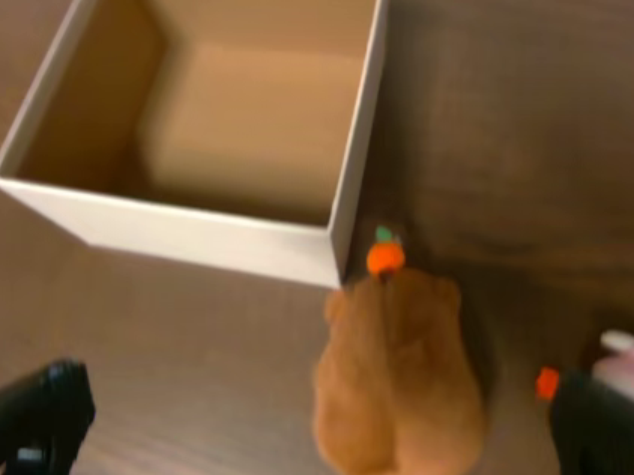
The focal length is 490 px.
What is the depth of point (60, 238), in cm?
34.8
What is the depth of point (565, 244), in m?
0.309
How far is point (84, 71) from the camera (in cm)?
30.3
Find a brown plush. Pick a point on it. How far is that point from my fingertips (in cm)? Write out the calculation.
Where the fingertips would meet: at (312, 402), depth ~ 9.5 cm
Brown plush: at (400, 420), depth ~ 21.0 cm
Forward = object depth - fingertip depth = 21.0 - 9.5 = 11.5 cm
Right of the fingertips ~ 3.8 cm
Down from the fingertips ~ 5.0 cm
Total distance = sqrt(forward**2 + right**2 + down**2) = sqrt(11.5**2 + 3.8**2 + 5.0**2) = 13.1 cm
